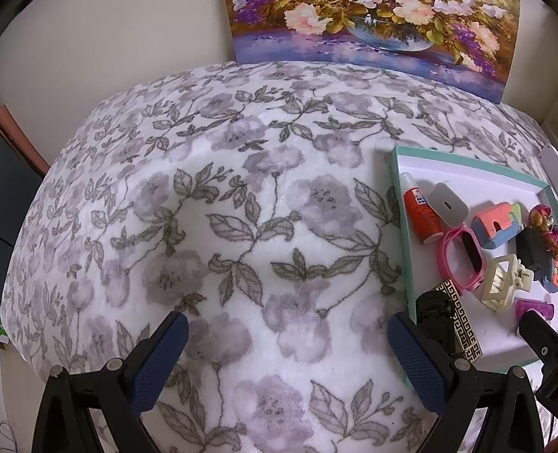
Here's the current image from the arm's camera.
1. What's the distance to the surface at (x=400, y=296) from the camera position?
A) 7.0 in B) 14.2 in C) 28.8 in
A
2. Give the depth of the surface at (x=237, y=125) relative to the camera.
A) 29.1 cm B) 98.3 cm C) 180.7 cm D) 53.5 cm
A
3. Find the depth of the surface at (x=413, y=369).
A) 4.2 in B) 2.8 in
B
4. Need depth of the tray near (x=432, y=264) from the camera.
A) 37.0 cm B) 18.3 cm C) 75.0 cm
B
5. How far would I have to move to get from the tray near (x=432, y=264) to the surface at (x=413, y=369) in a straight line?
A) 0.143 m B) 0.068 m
A
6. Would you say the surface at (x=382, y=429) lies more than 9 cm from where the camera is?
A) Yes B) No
A
